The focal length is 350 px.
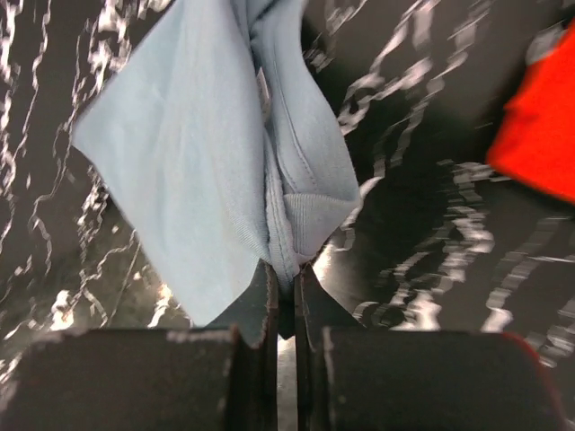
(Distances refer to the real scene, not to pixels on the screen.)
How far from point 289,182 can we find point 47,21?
0.313m

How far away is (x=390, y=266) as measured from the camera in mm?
288

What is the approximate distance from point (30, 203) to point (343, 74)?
32.1 centimetres

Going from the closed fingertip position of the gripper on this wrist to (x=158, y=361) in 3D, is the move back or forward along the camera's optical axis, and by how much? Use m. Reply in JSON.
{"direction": "back", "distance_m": 0.117}

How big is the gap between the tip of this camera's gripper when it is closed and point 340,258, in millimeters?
153

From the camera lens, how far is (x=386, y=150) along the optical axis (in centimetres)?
27.5

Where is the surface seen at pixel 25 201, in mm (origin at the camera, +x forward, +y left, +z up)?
(345, 263, 18)

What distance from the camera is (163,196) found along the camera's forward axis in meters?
0.281

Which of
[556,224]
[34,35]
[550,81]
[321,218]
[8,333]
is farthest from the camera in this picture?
[8,333]

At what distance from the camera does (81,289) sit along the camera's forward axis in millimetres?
348

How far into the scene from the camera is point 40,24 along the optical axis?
31.3cm

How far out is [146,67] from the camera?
273 millimetres

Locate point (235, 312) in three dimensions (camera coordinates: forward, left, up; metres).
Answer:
(0.087, 0.014, -0.023)

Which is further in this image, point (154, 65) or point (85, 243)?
point (85, 243)

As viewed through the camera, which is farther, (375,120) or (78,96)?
(78,96)

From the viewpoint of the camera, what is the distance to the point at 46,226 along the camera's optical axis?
0.345 m

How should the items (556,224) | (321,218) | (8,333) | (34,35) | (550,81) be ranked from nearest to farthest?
(321,218)
(550,81)
(556,224)
(34,35)
(8,333)

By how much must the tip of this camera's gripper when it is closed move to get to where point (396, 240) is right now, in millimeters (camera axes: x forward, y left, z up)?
(135, -87, 3)

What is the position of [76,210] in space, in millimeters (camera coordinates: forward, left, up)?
(335, 206, 8)

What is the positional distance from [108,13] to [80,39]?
0.116 feet

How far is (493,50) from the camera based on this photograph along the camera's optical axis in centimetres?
25.1

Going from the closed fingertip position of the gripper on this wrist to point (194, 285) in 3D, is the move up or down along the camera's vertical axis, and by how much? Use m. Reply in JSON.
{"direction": "down", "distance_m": 0.033}

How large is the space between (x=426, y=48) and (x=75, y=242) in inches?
14.02

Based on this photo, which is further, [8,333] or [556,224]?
[8,333]

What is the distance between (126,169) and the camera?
0.985 feet

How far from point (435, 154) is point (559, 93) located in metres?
0.083

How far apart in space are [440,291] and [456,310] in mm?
20
